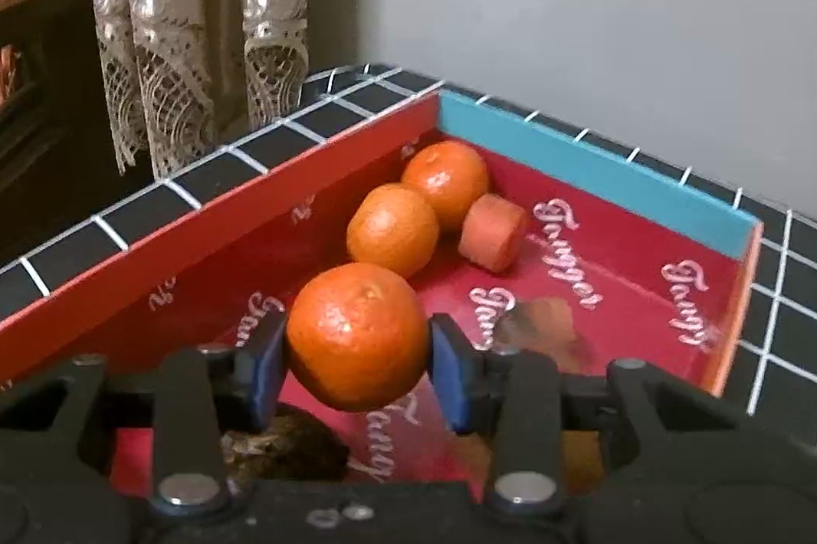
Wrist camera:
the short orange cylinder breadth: 26 millimetres
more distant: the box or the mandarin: the box
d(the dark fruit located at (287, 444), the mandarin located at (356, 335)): 56 millimetres
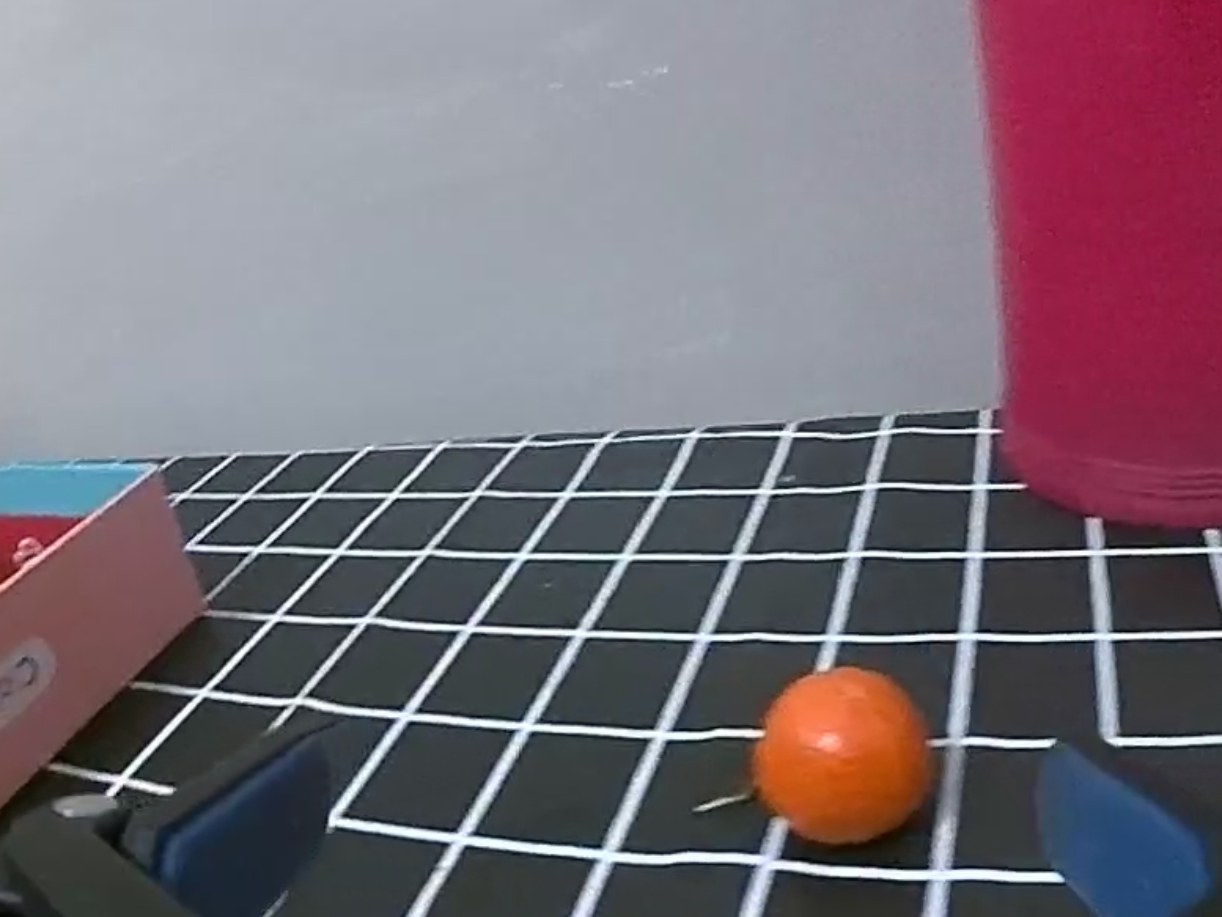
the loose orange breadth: 40 millimetres
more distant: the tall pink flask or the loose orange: the tall pink flask
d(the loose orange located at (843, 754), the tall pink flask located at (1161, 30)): 219 millimetres
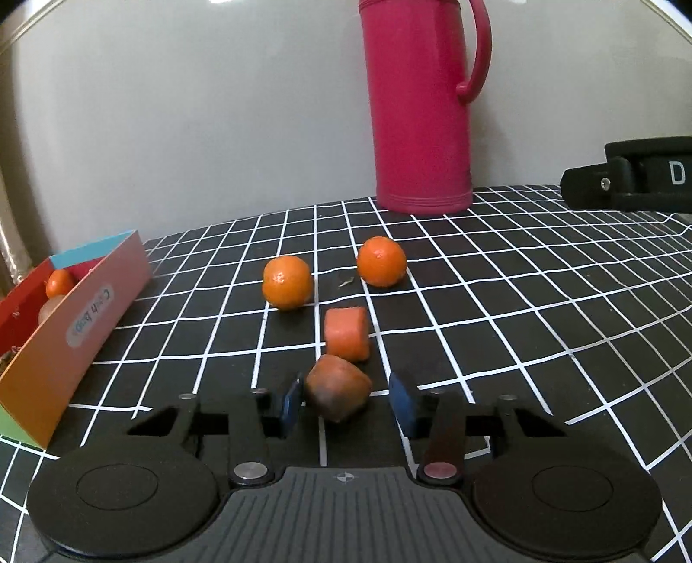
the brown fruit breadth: 30 millimetres
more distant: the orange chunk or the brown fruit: the orange chunk
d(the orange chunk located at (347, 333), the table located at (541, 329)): 132 millimetres
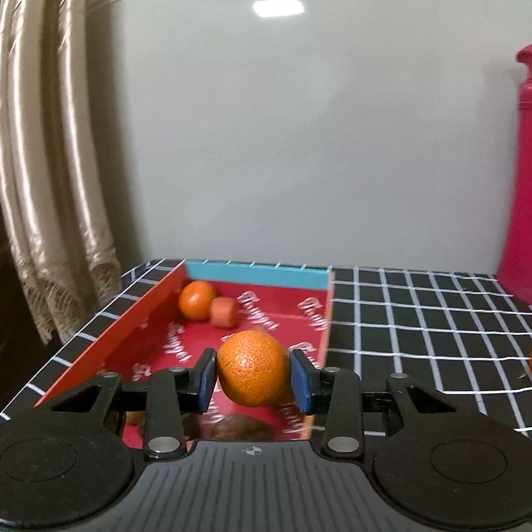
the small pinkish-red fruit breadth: 27 millimetres
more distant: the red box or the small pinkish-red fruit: the small pinkish-red fruit
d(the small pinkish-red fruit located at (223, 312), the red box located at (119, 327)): 106 millimetres
